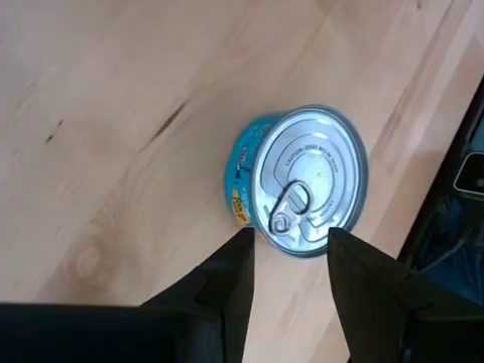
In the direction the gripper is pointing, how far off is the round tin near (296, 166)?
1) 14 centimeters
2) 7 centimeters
2)
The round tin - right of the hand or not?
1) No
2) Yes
2)
